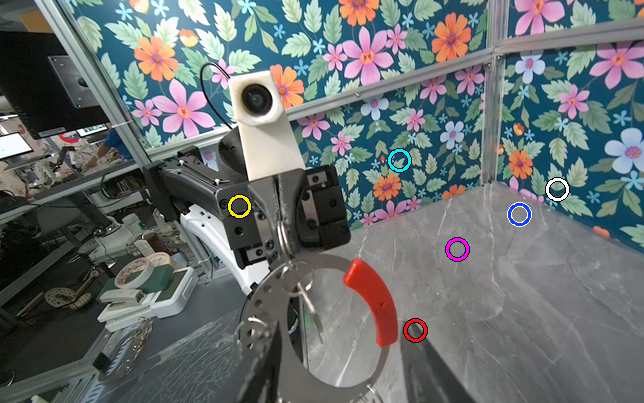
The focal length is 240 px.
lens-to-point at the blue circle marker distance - 0.625 meters.
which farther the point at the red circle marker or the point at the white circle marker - The point at the white circle marker.
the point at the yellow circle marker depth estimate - 0.194 meters.
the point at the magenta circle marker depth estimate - 0.593 meters.
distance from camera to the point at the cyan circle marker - 0.786 meters.
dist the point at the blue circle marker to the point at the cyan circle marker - 0.367 meters.
